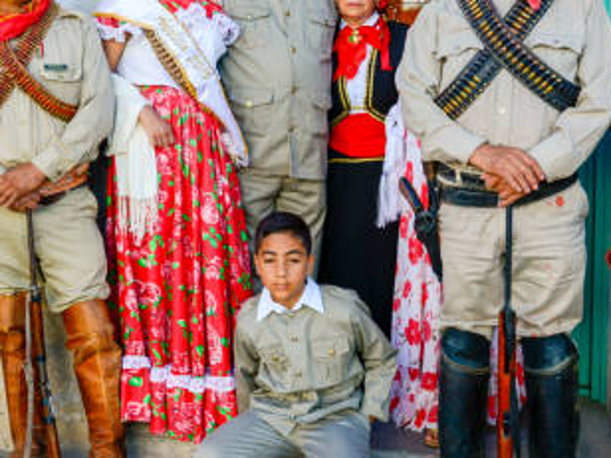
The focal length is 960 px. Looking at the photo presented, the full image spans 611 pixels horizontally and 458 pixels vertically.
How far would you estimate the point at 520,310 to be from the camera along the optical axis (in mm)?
3348

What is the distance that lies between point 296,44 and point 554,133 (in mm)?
1147

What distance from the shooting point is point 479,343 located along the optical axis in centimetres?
341

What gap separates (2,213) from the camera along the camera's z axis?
3589 millimetres

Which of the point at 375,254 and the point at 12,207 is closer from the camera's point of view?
the point at 12,207

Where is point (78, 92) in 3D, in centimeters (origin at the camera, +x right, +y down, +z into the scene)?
(-87, -53, 362)

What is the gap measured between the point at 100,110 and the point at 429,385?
5.69ft

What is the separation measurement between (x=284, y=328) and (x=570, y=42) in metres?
1.39

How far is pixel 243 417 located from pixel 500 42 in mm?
1637

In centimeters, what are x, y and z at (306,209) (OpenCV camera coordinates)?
(0, -8, 399)

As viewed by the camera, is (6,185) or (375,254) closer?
(6,185)

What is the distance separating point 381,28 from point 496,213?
1094 mm

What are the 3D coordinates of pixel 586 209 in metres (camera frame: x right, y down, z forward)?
(0.94, -0.07, 3.36)

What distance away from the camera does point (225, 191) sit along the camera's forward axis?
3.76 meters

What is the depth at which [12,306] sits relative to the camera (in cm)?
370

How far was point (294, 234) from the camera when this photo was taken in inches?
137

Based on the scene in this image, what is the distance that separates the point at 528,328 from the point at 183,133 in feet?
4.72

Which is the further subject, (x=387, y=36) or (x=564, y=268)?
(x=387, y=36)

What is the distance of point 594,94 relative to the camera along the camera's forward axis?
322 centimetres

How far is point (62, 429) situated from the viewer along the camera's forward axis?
4.20 meters

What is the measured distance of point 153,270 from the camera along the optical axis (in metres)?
3.78
